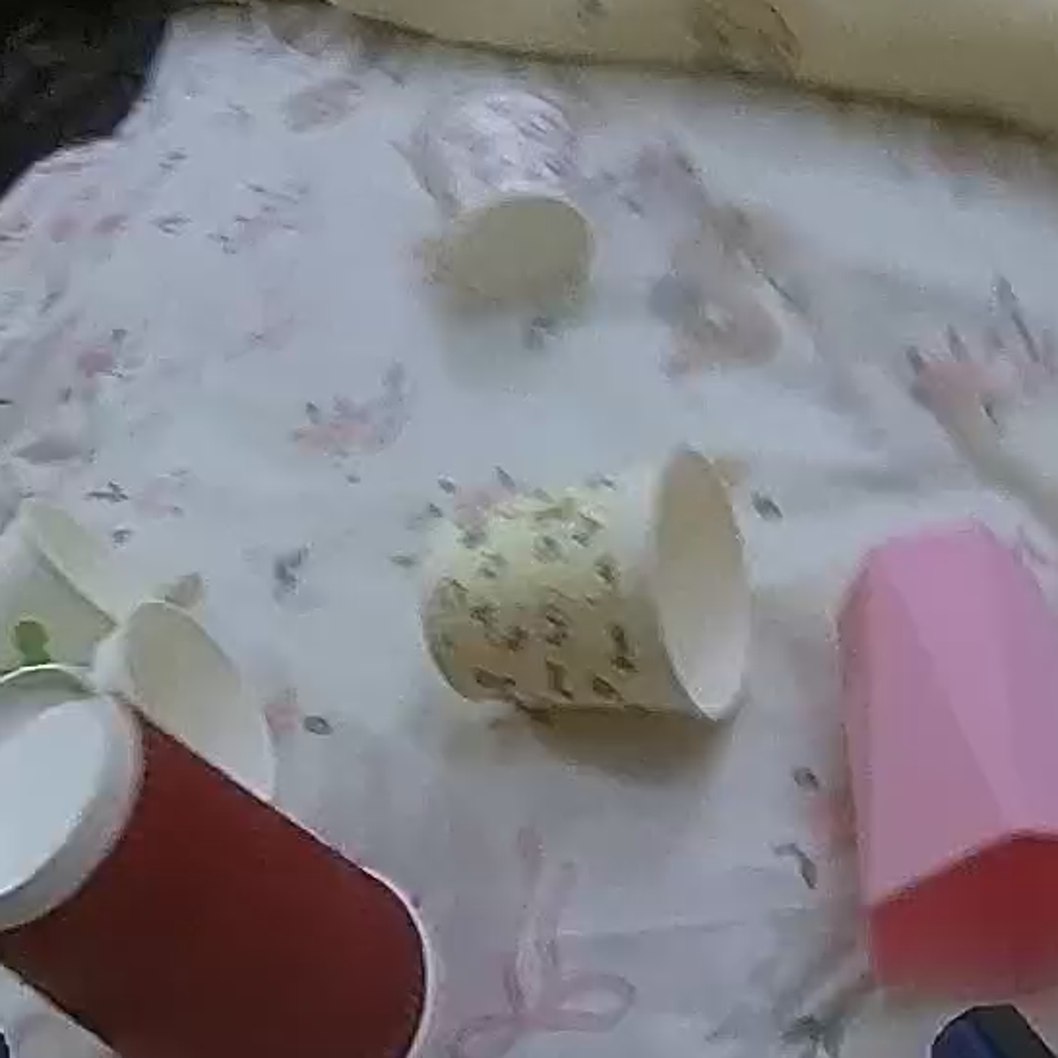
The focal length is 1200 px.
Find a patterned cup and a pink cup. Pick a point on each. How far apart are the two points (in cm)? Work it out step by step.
Patterned cup: pixel (607, 615), depth ≈ 28.6 cm
Pink cup: pixel (983, 737), depth ≈ 21.9 cm
Gap in the image plane ≈ 7.3 cm
Depth gap = 28.6 - 21.9 = 6.7 cm
Total distance = √(gap in the image plane² + depth gap²) = √(7.3² + 6.7²) = 9.9 cm
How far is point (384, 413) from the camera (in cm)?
45.8
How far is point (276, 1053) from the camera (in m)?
0.276
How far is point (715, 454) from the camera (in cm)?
37.5
